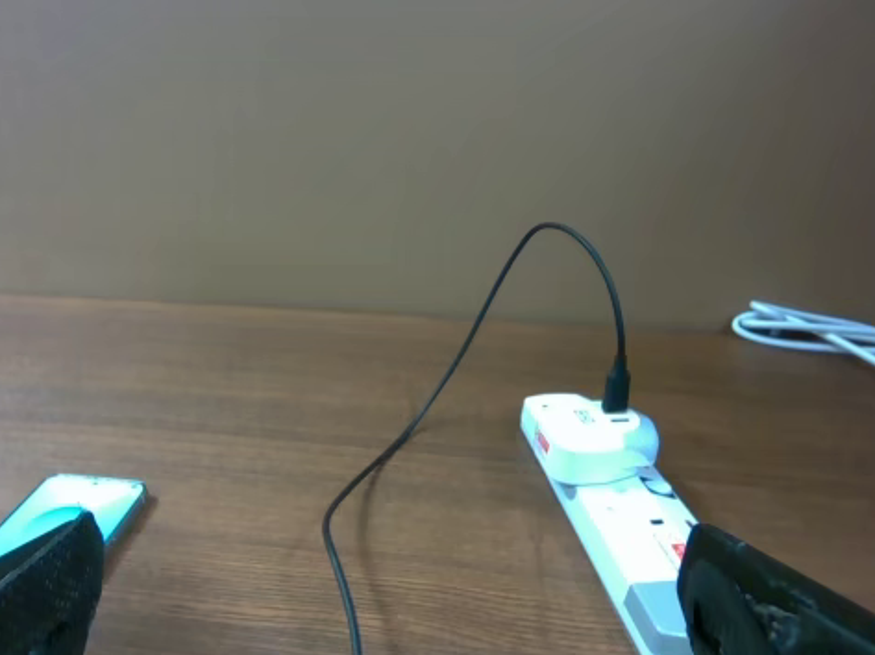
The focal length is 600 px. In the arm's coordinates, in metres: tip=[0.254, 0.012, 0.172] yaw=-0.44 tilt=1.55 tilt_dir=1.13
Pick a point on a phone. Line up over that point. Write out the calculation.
Phone: pixel (71, 493)
Going straight down, the gripper lands: below the picture
Gap right in the picture ≈ -0.192 m
Gap up in the picture ≈ 0.216 m
Picture right, in the arm's axes = (cos(yaw), sin(yaw)) = (cos(-0.44), sin(-0.44)) = (0.905, -0.426)
Picture up, in the arm's axes = (-sin(yaw), cos(yaw)) = (0.426, 0.905)
Move = gap right × picture right + gap up × picture up = -0.192 × (0.905, -0.426) + 0.216 × (0.426, 0.905) = (-0.082, 0.277) m
Target = tip + move = (0.254, 0.012) + (-0.082, 0.277) = (0.172, 0.289) m
Length of the move = √((-0.082)² + 0.277²) = 0.289 m
Lined up already (within 0.02 m)? 0.289 ≥ 0.02, so no
